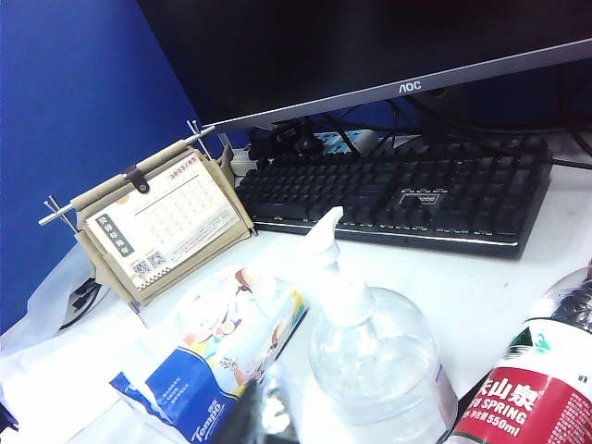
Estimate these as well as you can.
find the forward offset of the black keyboard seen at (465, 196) from the fingertips along the approach axis
(1) 16 cm
(2) 30 cm
(3) 5 cm
(4) 9 cm
Answer: (2) 30 cm
The gripper needs to line up with the black keyboard; what side-to-side move does that take?
(1) right: 16 cm
(2) left: 16 cm
Answer: (1) right: 16 cm
